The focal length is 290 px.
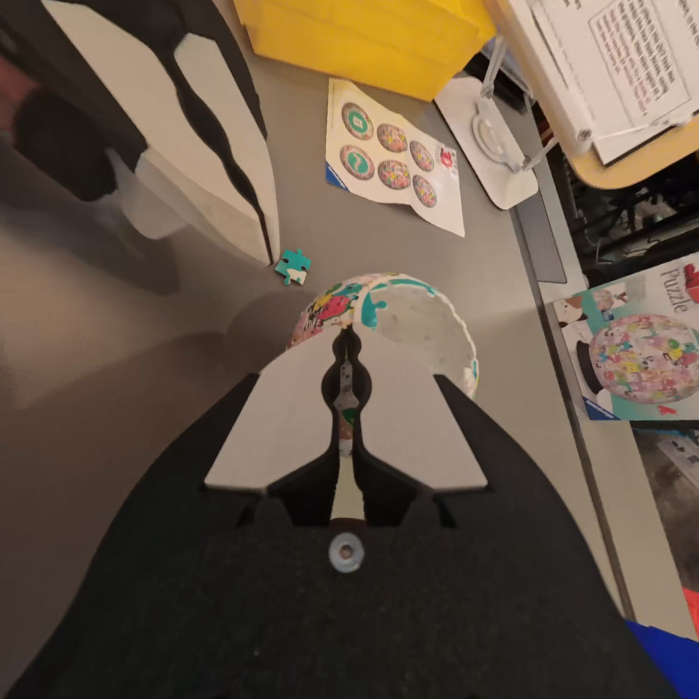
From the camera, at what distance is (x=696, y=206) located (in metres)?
1.69

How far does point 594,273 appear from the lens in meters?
1.82

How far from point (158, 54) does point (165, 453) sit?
15.8 centimetres

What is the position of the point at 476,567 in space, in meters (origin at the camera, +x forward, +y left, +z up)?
(0.047, -0.020, -0.035)

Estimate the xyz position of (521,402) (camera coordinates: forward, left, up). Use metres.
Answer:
(0.382, -0.224, -0.069)

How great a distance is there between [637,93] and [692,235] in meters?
1.64

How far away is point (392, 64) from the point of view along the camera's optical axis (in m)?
0.36

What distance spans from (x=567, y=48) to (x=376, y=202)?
26.2 cm

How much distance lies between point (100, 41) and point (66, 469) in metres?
0.21

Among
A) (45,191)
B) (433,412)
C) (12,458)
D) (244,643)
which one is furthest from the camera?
(45,191)

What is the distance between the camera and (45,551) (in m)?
0.16

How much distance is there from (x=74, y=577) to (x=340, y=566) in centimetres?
21.1

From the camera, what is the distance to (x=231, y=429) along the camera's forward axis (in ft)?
0.25

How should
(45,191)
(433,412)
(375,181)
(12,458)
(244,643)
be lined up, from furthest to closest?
(375,181)
(45,191)
(12,458)
(433,412)
(244,643)

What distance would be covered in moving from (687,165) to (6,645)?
8.986ft

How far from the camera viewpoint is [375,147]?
359 mm

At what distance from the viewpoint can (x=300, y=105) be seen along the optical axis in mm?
321

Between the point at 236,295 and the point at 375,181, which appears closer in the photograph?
the point at 236,295

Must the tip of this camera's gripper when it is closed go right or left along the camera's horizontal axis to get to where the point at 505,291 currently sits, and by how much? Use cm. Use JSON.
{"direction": "right", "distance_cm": 22.6}

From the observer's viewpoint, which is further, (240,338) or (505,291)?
(505,291)

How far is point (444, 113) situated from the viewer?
1.451ft

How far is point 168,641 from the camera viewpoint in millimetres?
40

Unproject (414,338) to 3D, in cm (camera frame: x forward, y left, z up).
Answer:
(19.2, -4.2, 0.7)

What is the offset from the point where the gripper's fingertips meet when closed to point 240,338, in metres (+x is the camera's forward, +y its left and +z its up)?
(0.094, 0.088, 0.000)

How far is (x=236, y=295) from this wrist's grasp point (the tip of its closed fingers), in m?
0.14

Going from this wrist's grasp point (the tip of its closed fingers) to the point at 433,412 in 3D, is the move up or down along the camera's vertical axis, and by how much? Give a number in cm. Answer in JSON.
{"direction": "down", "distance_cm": 2.7}

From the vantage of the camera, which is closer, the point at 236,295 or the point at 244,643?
the point at 244,643
